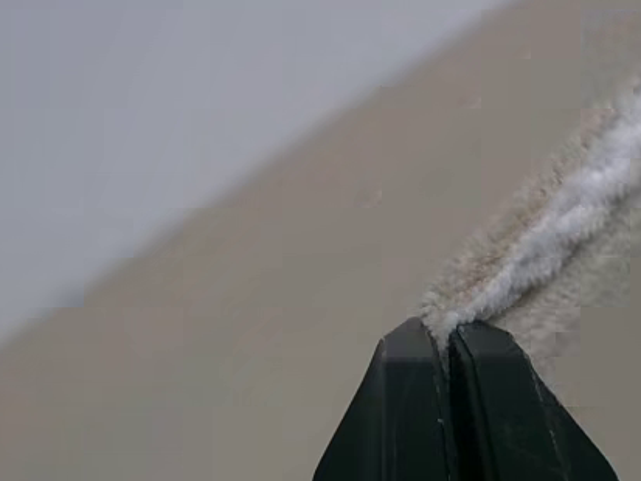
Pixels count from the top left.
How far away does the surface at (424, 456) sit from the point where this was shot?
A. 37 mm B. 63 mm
B
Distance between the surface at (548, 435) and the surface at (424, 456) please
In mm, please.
15 mm
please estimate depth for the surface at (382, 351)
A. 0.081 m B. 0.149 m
A
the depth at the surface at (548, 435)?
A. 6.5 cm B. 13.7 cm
A
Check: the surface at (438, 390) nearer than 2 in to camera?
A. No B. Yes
A
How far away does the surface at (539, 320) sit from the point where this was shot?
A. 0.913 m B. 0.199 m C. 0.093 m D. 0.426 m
C
